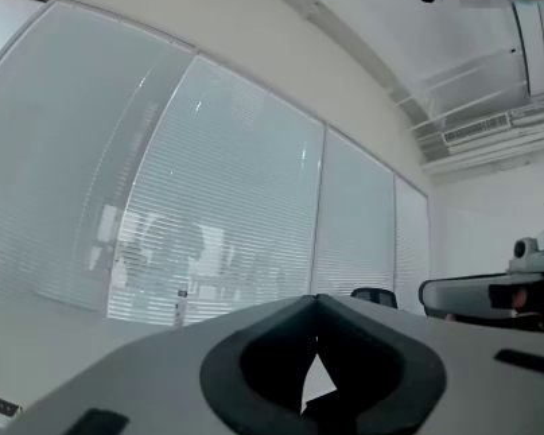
### Depth reading at point x=276, y=279 in meters? Tell me briefly.
The camera sees point x=276, y=279 at a depth of 1.21 metres.

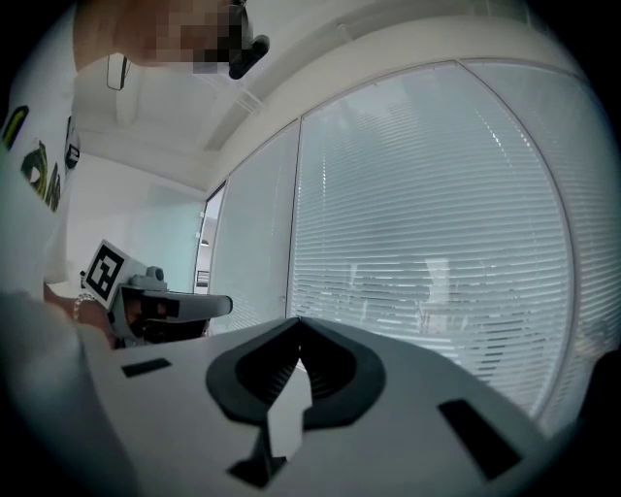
### Depth reading at point x=429, y=193 in meters? Tell me briefly.
The camera sees point x=429, y=193 at a depth of 0.40 metres.

